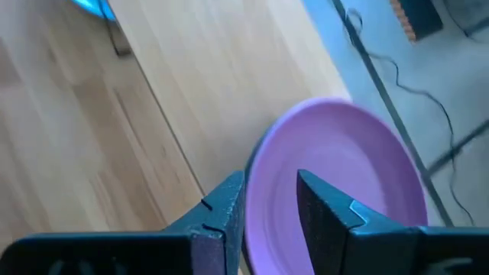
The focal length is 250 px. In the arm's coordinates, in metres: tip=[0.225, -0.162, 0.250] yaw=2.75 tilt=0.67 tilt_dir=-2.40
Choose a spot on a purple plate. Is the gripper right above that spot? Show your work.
Purple plate: pixel (326, 138)
Spot straight below the gripper: (197, 192)
Offset right in the picture ≈ 0.098 m
Offset up in the picture ≈ 0.048 m
Picture right, in the arm's axes = (cos(yaw), sin(yaw)) = (cos(2.75), sin(2.75)) = (-0.924, 0.382)
Picture up, in the arm's axes = (-sin(yaw), cos(yaw)) = (-0.382, -0.924)
Move = offset right * picture right + offset up * picture up = 0.098 * (-0.924, 0.382) + 0.048 * (-0.382, -0.924) = (-0.109, -0.007) m
Goal = tip + move = (0.225, -0.162) + (-0.109, -0.007) = (0.116, -0.169) m
Distance to move = sqrt((-0.109)^2 + (-0.007)^2) = 0.109 m
Lined up (within 0.02 m)? 0.109 >= 0.02, so no
